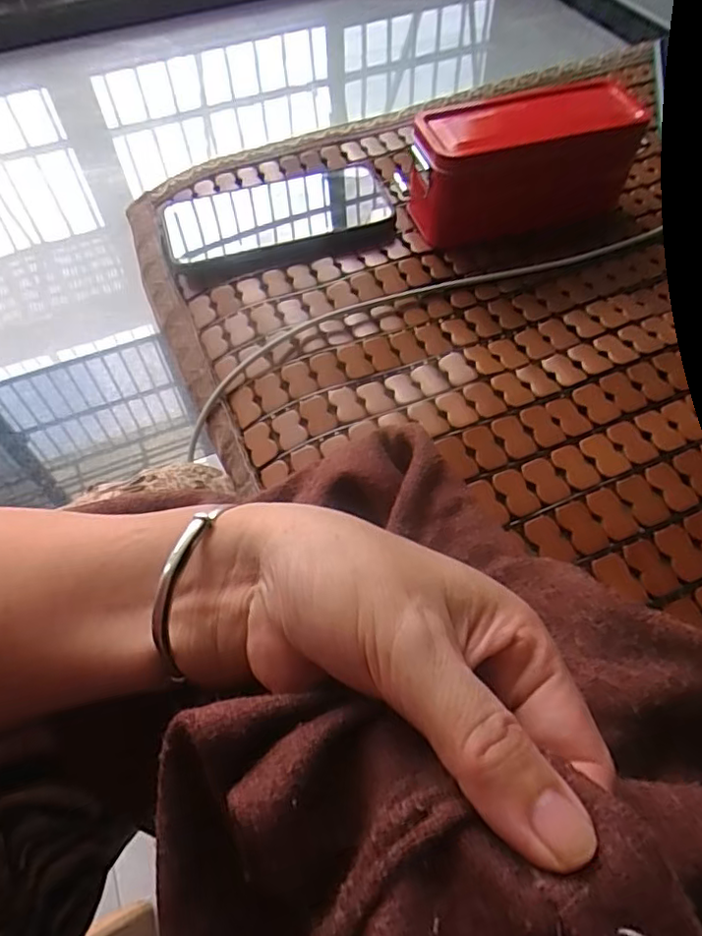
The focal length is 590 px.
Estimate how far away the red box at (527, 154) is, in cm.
41.3
